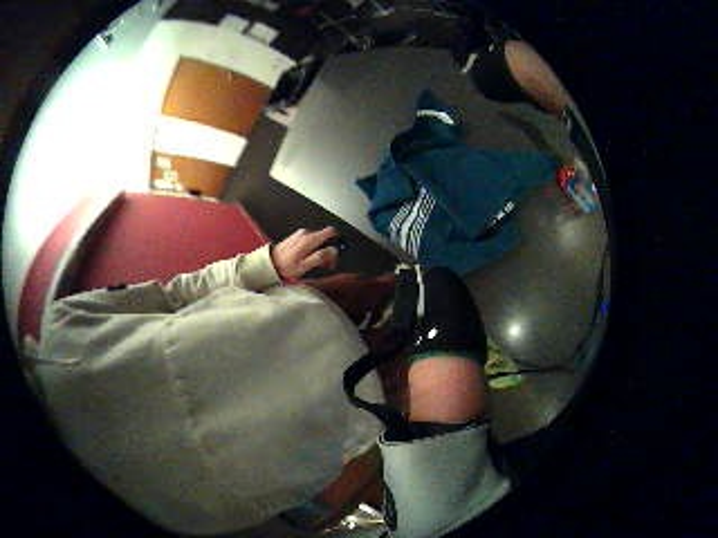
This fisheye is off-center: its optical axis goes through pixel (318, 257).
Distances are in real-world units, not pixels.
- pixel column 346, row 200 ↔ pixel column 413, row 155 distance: 17.3 centimeters.
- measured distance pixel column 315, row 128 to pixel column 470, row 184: 43.2 centimeters.
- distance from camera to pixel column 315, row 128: 44.0 centimeters.
